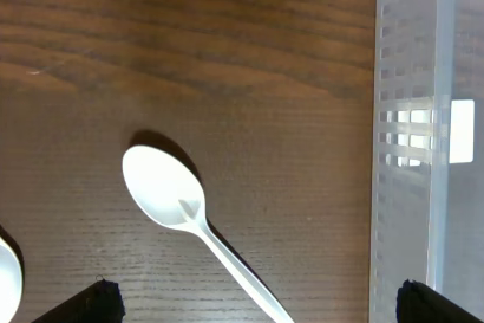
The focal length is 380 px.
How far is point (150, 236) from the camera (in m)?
0.250
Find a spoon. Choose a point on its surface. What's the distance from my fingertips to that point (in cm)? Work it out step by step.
Where the fingertips would meet: at (251, 302), depth ≈ 9.5 cm
Spoon: at (164, 187), depth ≈ 23.9 cm
Ahead = object depth − fingertip depth = 23.9 − 9.5 = 14.4 cm
Right of the fingertips ≈ -5.6 cm
Down from the fingertips ≈ -2.1 cm
Total distance = √(ahead² + right² + down²) = √(14.4² + (-5.6)² + (-2.1)²) = 15.6 cm
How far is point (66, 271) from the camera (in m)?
0.244
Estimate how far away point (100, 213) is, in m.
0.243
